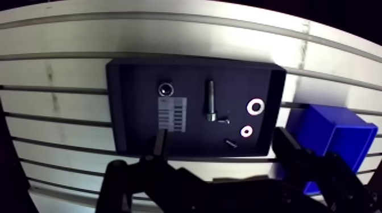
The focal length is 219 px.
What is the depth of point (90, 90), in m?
0.280
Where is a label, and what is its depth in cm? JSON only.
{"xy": [172, 113], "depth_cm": 28.3}
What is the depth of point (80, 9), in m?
0.229
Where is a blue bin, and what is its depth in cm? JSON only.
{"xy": [335, 139], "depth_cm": 30.5}
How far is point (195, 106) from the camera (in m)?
0.279
